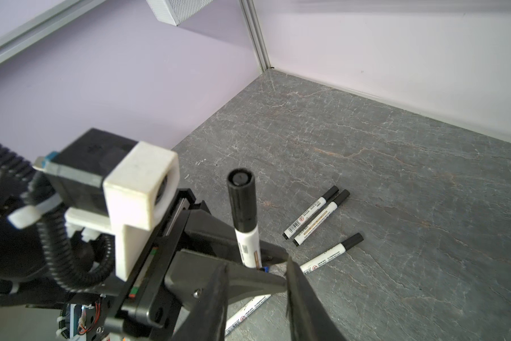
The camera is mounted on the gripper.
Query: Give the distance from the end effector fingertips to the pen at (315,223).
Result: Approx. 278 mm.
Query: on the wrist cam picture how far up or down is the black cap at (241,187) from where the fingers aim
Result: Up 42 mm.
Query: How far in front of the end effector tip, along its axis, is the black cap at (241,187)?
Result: Approx. 8 mm.
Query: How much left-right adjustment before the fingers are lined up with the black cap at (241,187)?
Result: Left 6 mm.
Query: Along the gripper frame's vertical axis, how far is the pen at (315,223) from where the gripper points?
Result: Down 158 mm.
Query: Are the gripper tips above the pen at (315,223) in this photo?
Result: No.
